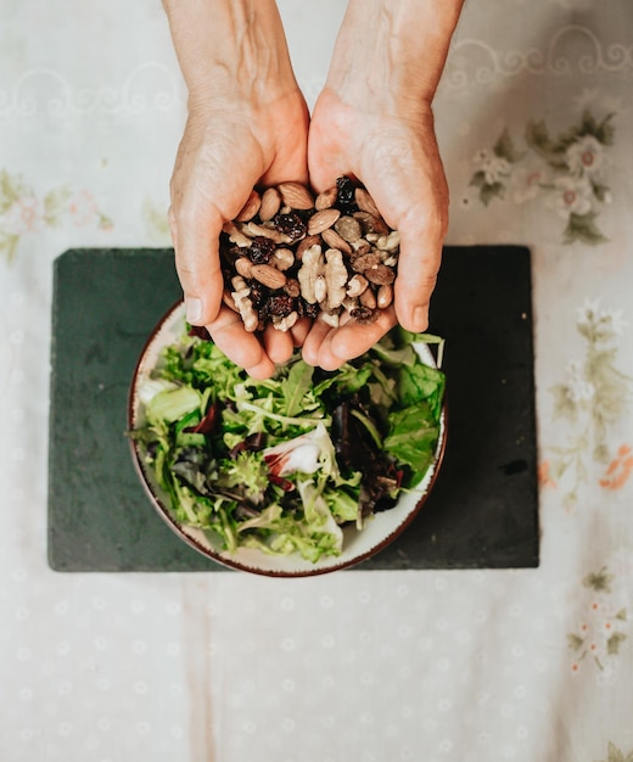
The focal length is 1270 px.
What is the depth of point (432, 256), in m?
0.68
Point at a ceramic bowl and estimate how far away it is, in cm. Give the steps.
Pixel: (257, 558)
Endpoints: (128, 414), (388, 543)
Size in the image = sqrt((388 - 128)^2 + (543 - 414)^2) = 290 px
Actual size: about 16.7 cm
Distance = focal length * actual size / size in the image = 1270 * 16.7 / 290 = 73.1 cm
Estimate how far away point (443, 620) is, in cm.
79.6
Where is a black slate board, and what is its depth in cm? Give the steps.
Pixel: (465, 480)
Endpoints: (52, 414), (535, 425)
Size in the image = sqrt((535 - 52)^2 + (425 - 414)^2) = 483 px
Actual size: about 30.4 cm
Distance = focal length * actual size / size in the image = 1270 * 30.4 / 483 = 79.9 cm
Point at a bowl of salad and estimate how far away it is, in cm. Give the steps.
Pixel: (286, 448)
Endpoints: (130, 438), (440, 460)
Size in the image = sqrt((440 - 130)^2 + (460 - 438)^2) = 311 px
Actual size: about 17.9 cm
Distance = focal length * actual size / size in the image = 1270 * 17.9 / 311 = 73.1 cm
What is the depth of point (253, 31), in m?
0.71
